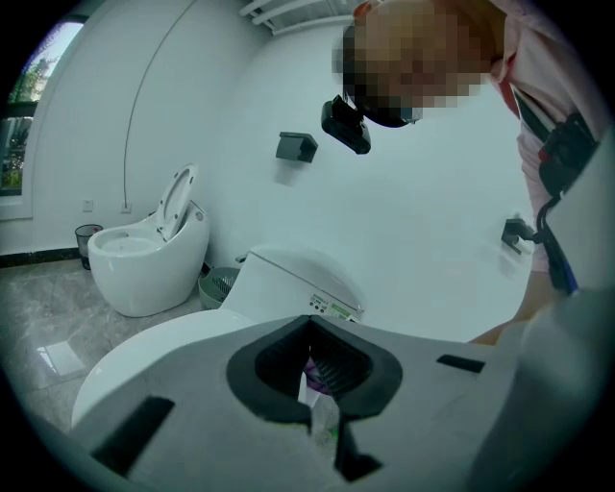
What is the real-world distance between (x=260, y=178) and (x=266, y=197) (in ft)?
0.438

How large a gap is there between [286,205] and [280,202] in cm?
4.7

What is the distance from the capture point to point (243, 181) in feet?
2.792

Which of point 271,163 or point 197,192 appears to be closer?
point 271,163

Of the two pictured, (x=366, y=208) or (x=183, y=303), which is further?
(x=183, y=303)

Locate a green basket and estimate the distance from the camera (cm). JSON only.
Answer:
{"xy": [220, 285], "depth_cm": 79.2}

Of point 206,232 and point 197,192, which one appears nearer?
point 206,232

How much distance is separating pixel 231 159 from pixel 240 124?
0.301 metres

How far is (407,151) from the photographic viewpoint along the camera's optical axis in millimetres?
485

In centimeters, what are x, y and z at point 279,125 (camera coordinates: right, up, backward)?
(-17.2, 72.4, -72.1)

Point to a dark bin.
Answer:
(84,238)

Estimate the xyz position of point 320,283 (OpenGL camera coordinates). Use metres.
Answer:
(0.032, -0.098, -0.356)

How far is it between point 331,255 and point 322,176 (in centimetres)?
37.6

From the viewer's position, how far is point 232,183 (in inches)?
35.33

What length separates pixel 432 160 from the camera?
447 mm

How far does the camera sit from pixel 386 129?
50.6 cm

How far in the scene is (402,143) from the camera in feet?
1.609

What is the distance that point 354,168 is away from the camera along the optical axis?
58.8 centimetres

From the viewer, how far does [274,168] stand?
75.1 cm

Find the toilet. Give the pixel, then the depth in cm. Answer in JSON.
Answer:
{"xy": [280, 287], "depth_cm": 39.2}
